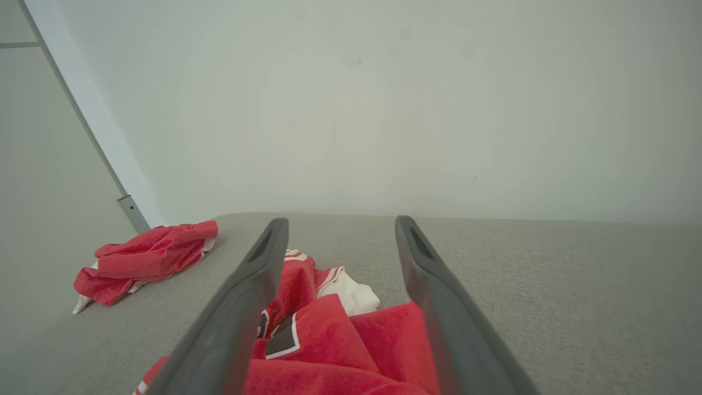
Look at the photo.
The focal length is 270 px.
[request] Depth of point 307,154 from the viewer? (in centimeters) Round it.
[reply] Close to 63 centimeters.
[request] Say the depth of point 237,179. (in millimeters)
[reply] 782 millimeters.
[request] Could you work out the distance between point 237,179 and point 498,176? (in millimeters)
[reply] Around 670 millimeters.
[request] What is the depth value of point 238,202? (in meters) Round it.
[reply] 0.83 meters.
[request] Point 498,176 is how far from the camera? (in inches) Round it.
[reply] Looks like 19 inches.
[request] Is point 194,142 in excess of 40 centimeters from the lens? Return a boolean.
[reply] True
